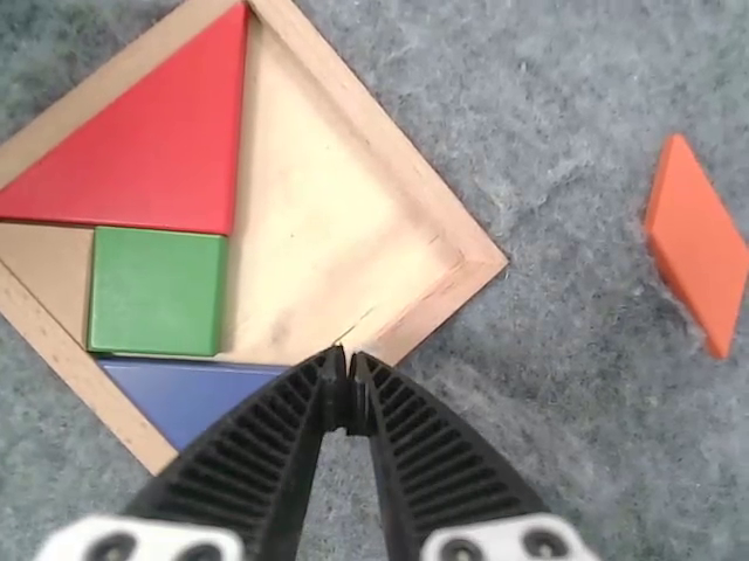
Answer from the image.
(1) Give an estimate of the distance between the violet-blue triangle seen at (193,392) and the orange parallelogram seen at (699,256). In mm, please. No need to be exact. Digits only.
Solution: 167
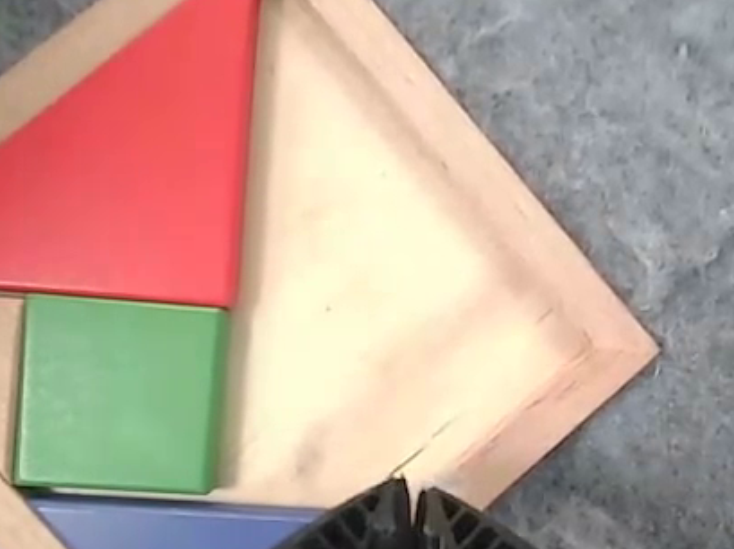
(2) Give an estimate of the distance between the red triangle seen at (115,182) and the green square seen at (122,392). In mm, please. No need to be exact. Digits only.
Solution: 40
